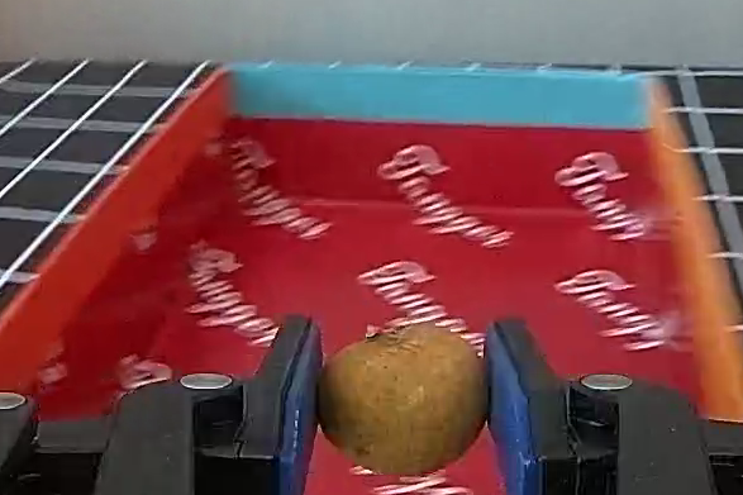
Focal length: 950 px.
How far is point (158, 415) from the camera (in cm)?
9.4
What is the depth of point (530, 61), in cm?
57.0
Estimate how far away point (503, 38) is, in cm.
56.7
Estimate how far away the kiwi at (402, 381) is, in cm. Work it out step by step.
Real size ≈ 2.0 cm
Edge pixels: (402, 327), (402, 474)
Size in pixels = 474 − 327 = 147 px
Depth = focal length × real size / size in pixels = 950 × 2.0 / 147 = 12.9 cm
